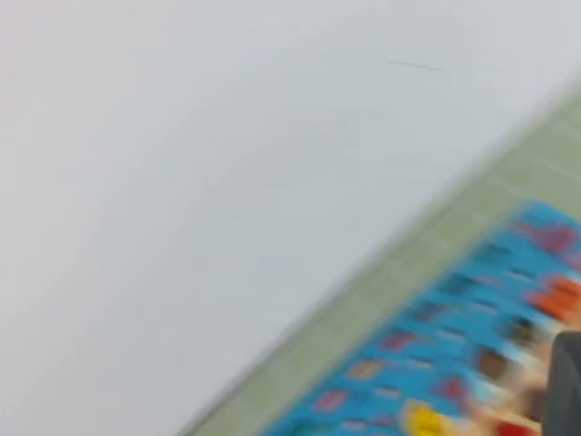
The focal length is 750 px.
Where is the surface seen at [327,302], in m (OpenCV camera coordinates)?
(0.036, 0.081, 0.722)

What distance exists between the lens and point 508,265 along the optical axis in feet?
2.227

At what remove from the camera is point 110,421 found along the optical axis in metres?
0.656

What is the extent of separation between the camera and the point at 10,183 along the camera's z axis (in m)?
0.469

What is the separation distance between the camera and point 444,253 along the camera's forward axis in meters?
0.709

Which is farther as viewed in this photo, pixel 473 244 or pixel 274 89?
pixel 473 244

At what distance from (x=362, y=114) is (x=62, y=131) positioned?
9.70 inches

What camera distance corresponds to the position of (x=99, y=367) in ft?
2.002

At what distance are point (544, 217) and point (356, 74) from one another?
249mm

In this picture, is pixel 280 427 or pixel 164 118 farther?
pixel 280 427

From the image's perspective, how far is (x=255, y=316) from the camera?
688 mm

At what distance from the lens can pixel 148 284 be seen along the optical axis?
0.587m

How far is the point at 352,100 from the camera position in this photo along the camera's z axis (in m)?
0.594

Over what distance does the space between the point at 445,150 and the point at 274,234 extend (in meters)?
0.189

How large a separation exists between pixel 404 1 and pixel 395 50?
1.59 inches

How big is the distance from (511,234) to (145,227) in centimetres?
34.4

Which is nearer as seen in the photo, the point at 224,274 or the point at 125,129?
the point at 125,129

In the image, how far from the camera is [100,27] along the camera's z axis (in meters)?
0.439

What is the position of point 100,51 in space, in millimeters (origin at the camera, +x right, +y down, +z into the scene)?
(-112, -99, 449)

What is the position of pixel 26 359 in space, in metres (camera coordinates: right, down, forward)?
(-0.190, 0.102, 0.561)

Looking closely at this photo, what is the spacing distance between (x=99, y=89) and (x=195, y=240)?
163 mm
